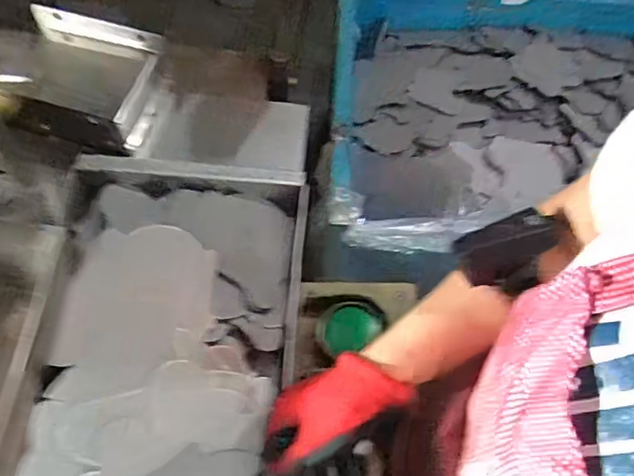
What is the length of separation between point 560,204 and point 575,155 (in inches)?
37.43

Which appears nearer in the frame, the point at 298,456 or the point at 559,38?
the point at 298,456

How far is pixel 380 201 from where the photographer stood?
1.231m

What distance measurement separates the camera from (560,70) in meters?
1.369

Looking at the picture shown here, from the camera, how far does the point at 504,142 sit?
131.8cm

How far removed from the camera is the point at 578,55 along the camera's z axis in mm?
1403

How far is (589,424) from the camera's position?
25.6cm

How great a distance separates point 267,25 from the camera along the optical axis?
5.159ft

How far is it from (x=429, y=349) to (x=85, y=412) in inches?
10.68

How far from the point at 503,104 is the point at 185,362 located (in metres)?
1.096

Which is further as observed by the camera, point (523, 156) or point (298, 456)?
point (523, 156)

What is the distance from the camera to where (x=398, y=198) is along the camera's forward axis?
1.253 meters

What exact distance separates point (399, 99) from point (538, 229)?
982mm

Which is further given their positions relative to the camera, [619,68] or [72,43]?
[619,68]

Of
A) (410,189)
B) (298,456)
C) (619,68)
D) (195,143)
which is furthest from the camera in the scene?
(619,68)

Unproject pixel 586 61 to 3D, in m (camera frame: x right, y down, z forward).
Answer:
(0.639, -0.418, 1.396)

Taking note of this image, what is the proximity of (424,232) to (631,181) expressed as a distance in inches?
30.49

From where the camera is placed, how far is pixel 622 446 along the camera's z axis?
0.795ft

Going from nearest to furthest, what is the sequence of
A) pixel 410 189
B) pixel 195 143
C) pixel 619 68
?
pixel 195 143 → pixel 410 189 → pixel 619 68

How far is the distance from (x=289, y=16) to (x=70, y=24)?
86.0 centimetres

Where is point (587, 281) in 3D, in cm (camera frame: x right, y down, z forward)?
(12.4, 2.0, 26.8)

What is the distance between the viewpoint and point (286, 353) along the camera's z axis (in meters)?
0.540

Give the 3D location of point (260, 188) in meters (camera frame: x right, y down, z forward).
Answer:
(-0.060, -0.052, 0.618)
